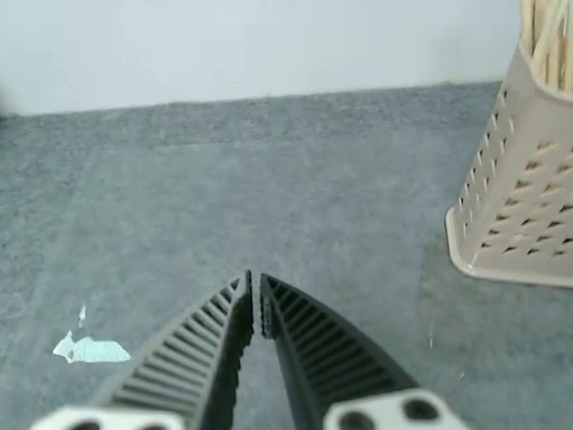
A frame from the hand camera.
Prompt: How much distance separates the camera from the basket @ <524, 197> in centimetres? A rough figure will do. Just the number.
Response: 25

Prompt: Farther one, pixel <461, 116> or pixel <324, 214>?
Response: pixel <461, 116>

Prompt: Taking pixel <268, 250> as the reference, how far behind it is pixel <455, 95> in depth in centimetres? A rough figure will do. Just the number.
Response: 14

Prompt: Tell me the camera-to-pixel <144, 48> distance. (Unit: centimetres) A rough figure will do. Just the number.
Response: 44

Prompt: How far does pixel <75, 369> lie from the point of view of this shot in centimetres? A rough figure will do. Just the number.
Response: 28

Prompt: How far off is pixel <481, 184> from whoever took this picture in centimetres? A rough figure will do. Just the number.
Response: 28

